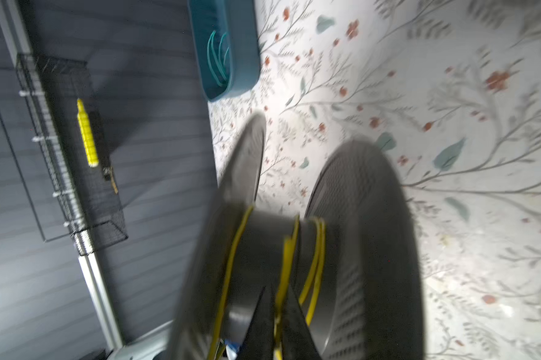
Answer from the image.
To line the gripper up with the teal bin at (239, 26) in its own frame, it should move 60 millimeters left and 145 millimeters up.
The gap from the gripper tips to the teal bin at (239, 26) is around 380 millimeters.
